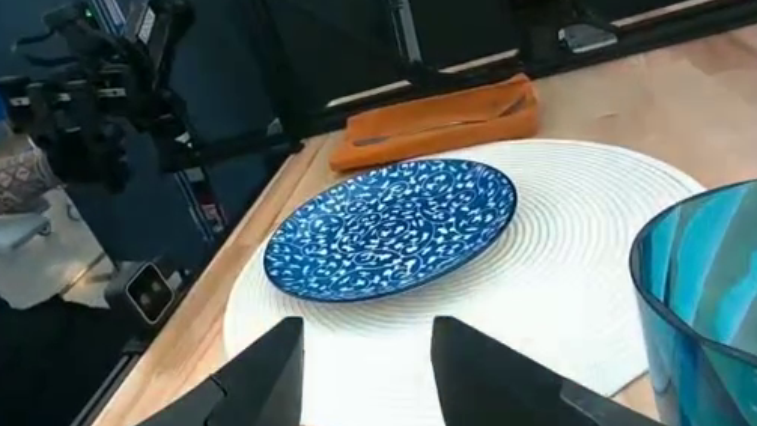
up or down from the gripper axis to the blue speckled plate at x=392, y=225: down
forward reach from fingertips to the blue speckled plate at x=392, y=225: 30.0 centimetres
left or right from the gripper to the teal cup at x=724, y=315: right
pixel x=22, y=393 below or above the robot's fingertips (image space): below
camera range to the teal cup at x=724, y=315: 16.5 centimetres
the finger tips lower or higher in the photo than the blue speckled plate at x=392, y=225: lower
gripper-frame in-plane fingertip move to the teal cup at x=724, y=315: 12.8 centimetres to the right, 2.3 centimetres down
